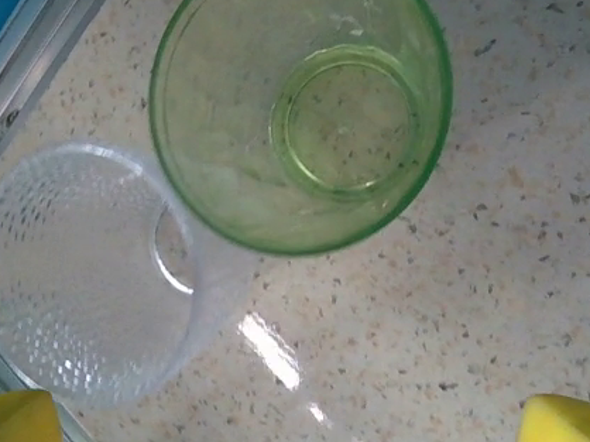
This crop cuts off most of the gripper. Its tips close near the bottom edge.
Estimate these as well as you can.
Please report the left/right offset of the upright tumbler at [299, 95] from the gripper. Tell me briefly.
Around 0.004 meters right.
Align with the edge-side tumbler at [81, 271]: left or right? Tell me briefly.
left
Based on the hand-eye camera, up or down to aim at the upright tumbler at [299, 95]? Tell me briefly.
Up, in the image.
Would moving the gripper 0.04 meters in its pointing direction leave it still before the edge-side tumbler at [81, 271]? Write 1 for yes and 0 for no.
1
Teleop check — nudging the hand 0.07 meters forward, would it still be short of the upright tumbler at [299, 95]? Write 1 for yes and 0 for no.
1
